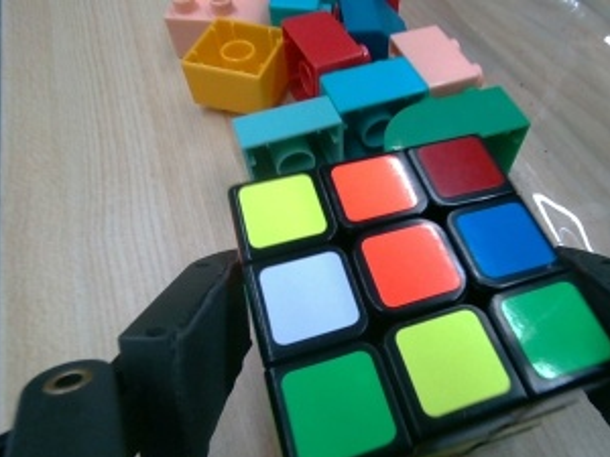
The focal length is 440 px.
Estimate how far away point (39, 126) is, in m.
0.17
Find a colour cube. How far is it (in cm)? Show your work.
Location: (430, 332)
Edges: (259, 341), (566, 271)
Size in the image = sqrt((566 - 259)^2 + (341 - 271)^2) = 315 px
Actual size ≈ 5.2 cm
Distance from the camera = focal length * actual size / size in the image = 440 * 5.2 / 315 = 7.3 cm
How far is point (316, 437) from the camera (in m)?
0.06
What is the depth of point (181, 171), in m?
0.16
